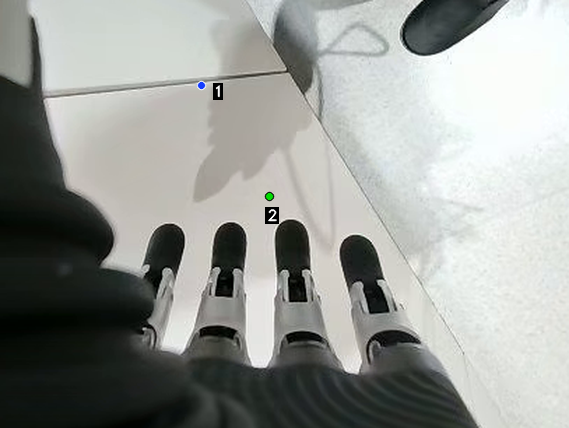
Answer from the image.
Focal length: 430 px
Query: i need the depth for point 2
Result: 30.3 centimetres
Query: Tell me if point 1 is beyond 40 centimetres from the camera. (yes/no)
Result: No
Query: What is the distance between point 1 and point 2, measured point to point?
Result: 8.9 centimetres
